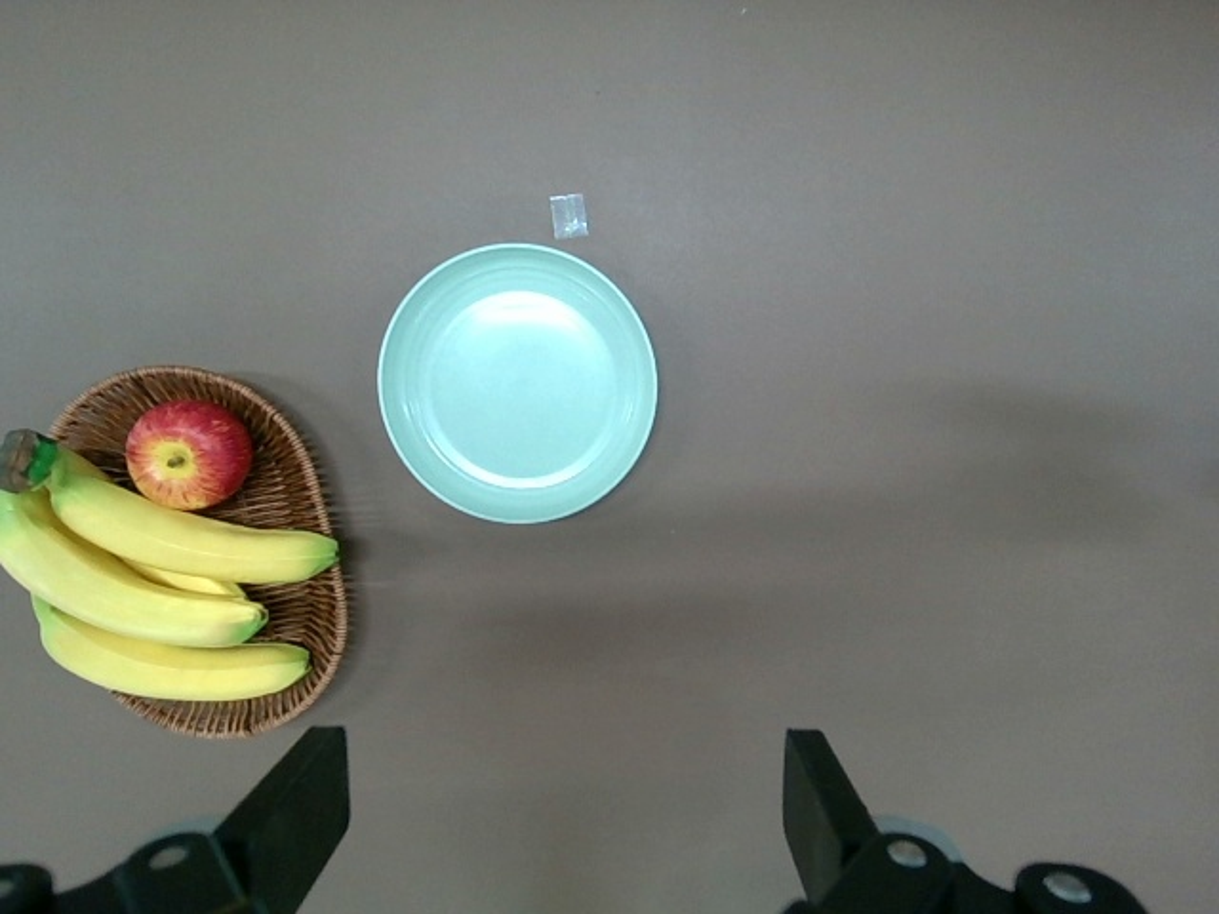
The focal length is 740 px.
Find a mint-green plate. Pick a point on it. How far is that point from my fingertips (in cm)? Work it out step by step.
Where the fingertips would meet: pixel (569, 744), depth ≈ 16.4 cm
Mint-green plate: pixel (519, 362), depth ≈ 53.8 cm
Forward = object depth - fingertip depth = 53.8 - 16.4 = 37.4 cm
Right of the fingertips ≈ -6.0 cm
Down from the fingertips ≈ -13.7 cm
Distance = √(forward² + right² + down²) = √(37.4² + (-6.0)² + (-13.7)²) = 40.3 cm
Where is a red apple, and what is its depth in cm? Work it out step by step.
Pixel: (187, 446)
Edge pixels: (189, 400), (189, 509)
Apparent size = 509 - 400 = 109 px
Actual size ≈ 7.2 cm
Depth = focal length × actual size / apparent size = 740 × 7.2 / 109 = 48.9 cm
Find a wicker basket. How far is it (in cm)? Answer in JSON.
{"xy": [280, 494], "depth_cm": 54.4}
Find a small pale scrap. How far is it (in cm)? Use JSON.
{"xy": [568, 218], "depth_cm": 52.8}
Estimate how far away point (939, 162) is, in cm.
52.2
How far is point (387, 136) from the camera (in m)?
0.520
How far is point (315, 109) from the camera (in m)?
0.517
